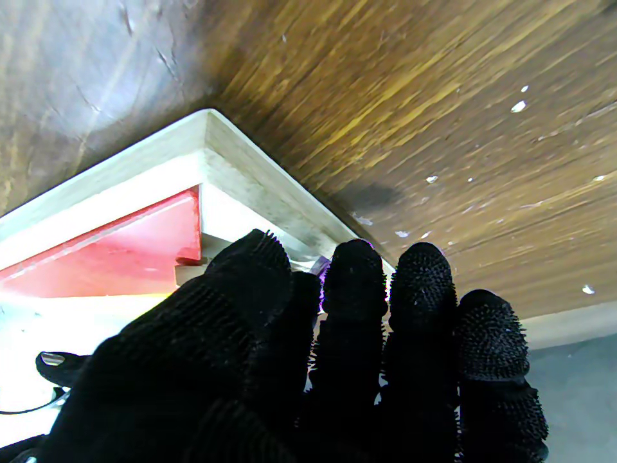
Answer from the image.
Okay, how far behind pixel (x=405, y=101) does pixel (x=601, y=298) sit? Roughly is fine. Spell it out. one hundred ninety-four millimetres
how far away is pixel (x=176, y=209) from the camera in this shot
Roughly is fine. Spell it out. ninety-five millimetres
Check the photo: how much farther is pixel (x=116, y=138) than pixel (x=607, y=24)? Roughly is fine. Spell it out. twenty-seven millimetres
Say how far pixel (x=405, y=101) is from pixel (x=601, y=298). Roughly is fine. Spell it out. three hundred seven millimetres
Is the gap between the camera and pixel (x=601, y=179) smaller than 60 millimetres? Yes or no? no
